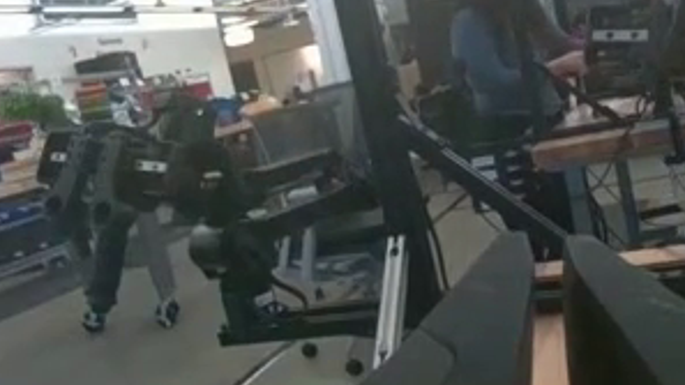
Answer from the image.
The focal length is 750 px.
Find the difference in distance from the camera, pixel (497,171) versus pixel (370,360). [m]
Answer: 1.34
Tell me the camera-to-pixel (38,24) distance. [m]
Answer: 5.07
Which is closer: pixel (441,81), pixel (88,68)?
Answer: pixel (441,81)
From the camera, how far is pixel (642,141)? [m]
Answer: 1.85
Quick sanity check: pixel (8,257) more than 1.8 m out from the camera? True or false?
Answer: True
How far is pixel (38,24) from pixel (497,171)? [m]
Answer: 3.89
